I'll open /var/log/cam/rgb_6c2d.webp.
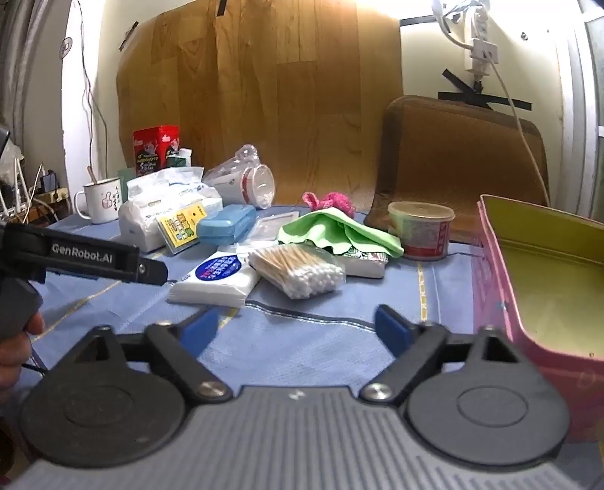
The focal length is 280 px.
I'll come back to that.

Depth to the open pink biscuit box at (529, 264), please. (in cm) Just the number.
27.8
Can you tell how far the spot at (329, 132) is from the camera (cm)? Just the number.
55.6
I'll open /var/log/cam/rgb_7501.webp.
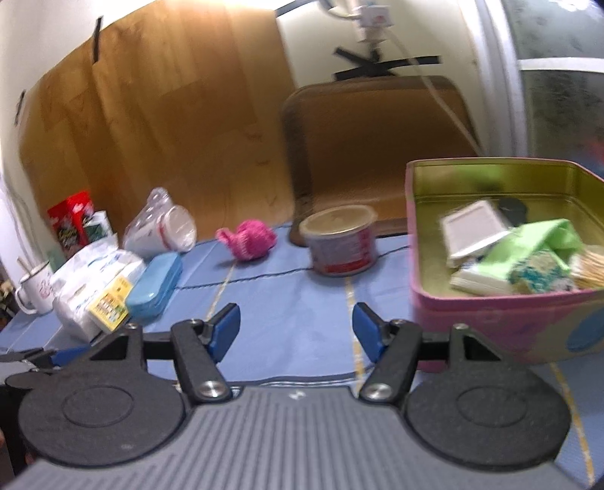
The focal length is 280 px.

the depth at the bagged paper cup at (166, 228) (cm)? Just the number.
47.4
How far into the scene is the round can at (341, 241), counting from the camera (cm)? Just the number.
28.9
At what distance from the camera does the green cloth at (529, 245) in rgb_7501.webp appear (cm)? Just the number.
21.0
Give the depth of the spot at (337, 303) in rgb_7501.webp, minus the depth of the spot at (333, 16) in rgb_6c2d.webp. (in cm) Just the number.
-17.9
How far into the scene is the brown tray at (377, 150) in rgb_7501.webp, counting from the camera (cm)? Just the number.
47.0
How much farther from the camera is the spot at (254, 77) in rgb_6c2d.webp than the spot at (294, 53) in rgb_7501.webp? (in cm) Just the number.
10.6
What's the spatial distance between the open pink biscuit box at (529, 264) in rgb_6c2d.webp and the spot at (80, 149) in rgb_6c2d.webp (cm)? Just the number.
112.5
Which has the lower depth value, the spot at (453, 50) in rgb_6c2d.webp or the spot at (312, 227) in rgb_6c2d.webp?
spot at (312, 227) in rgb_6c2d.webp
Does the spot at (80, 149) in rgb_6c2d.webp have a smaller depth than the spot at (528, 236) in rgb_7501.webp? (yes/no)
No
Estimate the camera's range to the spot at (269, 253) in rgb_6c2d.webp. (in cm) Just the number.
26.7
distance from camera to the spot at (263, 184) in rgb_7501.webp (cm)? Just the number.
55.3
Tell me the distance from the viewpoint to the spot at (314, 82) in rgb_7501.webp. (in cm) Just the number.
47.0
